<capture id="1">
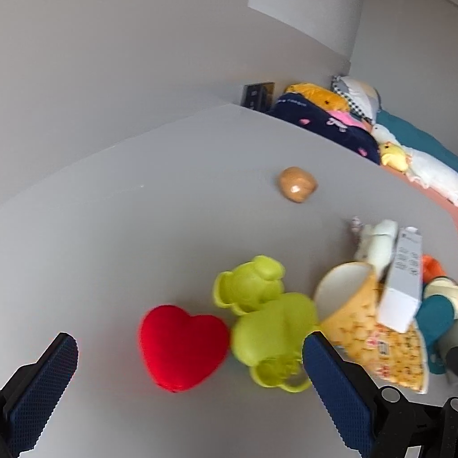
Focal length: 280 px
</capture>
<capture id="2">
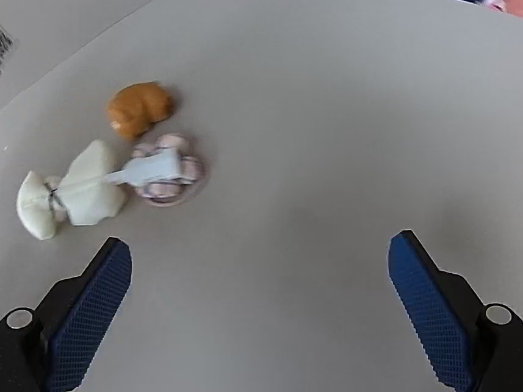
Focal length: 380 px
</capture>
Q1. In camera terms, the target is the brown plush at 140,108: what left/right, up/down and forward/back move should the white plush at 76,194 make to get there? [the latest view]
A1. Right: 26mm; up: 52mm; forward: 44mm.

